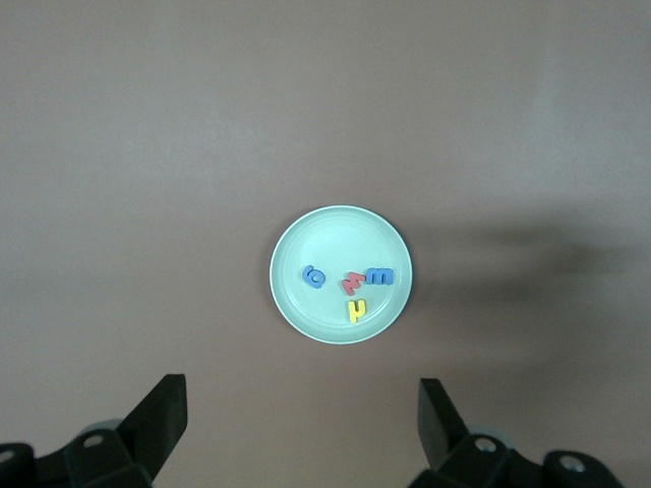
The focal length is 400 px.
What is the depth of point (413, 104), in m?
0.54
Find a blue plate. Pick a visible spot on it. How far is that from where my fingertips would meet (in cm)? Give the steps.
Where the fingertips would meet: at (303, 397), depth ≈ 16.4 cm
Blue plate: at (338, 241), depth ≈ 56.7 cm
Ahead = object depth − fingertip depth = 56.7 − 16.4 = 40.3 cm
Right of the fingertips ≈ 2.4 cm
Down from the fingertips ≈ -7.2 cm
Straight-line distance = √(ahead² + right² + down²) = √(40.3² + 2.4² + (-7.2)²) = 41.0 cm
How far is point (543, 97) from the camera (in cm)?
54.1
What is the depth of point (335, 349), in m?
0.60
